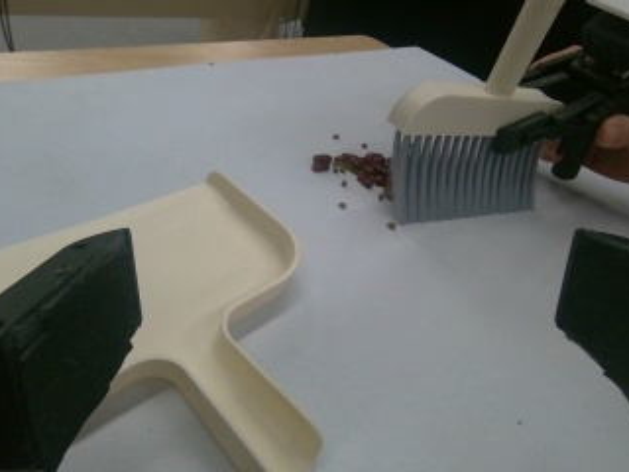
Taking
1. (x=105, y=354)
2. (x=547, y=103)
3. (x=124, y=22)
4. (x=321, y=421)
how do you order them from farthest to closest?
(x=124, y=22)
(x=547, y=103)
(x=321, y=421)
(x=105, y=354)

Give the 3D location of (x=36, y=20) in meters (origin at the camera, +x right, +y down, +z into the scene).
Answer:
(-0.837, -0.648, 1.251)

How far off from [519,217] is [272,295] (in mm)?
247

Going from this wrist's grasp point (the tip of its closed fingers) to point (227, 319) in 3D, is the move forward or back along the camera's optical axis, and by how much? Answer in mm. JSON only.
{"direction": "forward", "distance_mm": 82}

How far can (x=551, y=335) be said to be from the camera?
266 mm

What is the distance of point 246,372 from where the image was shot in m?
0.186

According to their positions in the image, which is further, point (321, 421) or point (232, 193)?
point (232, 193)

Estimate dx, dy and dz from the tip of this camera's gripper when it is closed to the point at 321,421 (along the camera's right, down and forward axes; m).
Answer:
(-0.004, 0.080, 0.075)

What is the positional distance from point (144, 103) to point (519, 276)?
32.3 centimetres

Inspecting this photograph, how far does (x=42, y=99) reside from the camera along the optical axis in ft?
1.048

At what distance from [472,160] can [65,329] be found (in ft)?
1.030

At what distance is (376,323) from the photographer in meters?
0.237

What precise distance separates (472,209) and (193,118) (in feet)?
0.786

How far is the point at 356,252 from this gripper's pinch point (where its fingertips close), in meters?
0.168

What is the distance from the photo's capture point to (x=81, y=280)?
0.067m

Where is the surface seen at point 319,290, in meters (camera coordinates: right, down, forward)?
(0.003, 0.031, 0.245)

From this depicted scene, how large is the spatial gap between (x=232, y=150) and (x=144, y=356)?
198 mm

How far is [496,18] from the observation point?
3.288 feet

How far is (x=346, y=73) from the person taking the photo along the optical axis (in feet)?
1.729

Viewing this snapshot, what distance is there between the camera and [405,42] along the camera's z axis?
1223mm

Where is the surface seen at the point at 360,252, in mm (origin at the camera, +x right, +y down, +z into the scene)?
(30, 11, 279)

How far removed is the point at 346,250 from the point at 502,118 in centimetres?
15.3

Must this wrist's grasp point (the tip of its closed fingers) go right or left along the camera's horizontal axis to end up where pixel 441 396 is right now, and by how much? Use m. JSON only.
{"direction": "right", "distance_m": 0.056}

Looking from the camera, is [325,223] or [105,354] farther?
[325,223]

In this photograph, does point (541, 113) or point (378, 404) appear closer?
point (378, 404)

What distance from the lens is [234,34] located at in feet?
5.586

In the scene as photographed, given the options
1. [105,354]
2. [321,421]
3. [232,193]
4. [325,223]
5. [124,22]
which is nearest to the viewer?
[105,354]
